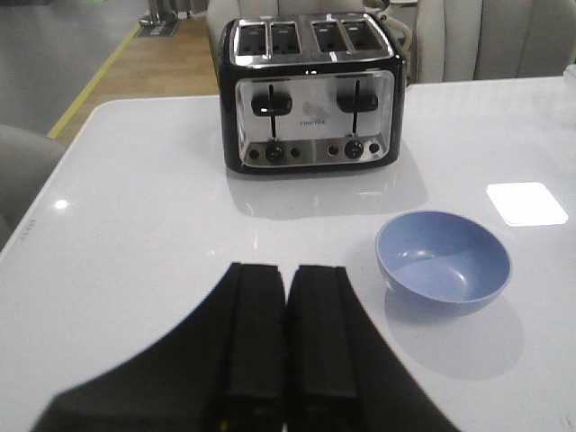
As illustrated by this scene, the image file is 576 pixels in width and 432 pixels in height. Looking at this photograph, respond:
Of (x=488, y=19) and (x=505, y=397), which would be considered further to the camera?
(x=488, y=19)

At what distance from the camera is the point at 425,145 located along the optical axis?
735 millimetres

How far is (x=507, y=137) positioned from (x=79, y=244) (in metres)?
0.68

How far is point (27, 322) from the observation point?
481 millimetres

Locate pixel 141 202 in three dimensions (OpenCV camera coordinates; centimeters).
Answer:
(-21.2, 1.0, 64.0)

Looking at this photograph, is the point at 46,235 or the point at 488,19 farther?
the point at 488,19

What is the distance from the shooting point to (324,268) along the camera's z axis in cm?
11.3

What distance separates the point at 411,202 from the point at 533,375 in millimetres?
265

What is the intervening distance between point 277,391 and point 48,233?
2.008 ft

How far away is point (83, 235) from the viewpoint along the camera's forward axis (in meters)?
0.59

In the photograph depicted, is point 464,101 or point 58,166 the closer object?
point 58,166

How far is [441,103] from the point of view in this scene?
847mm

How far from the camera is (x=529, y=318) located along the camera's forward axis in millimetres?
461

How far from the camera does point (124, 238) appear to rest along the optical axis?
1.906ft

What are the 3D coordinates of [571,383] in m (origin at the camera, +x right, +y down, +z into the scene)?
(0.257, 0.170, 0.402)

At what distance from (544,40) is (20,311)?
55.84 inches

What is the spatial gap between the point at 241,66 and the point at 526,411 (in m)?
0.49

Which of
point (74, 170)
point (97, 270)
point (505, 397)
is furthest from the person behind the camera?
point (74, 170)

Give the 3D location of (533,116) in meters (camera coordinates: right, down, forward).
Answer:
(0.437, -0.142, 0.796)

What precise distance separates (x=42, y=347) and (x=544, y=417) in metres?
0.48

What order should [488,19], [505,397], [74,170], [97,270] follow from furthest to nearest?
[488,19]
[74,170]
[97,270]
[505,397]

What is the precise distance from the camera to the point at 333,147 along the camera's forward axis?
2.109 ft

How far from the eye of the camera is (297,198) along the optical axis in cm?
63.3
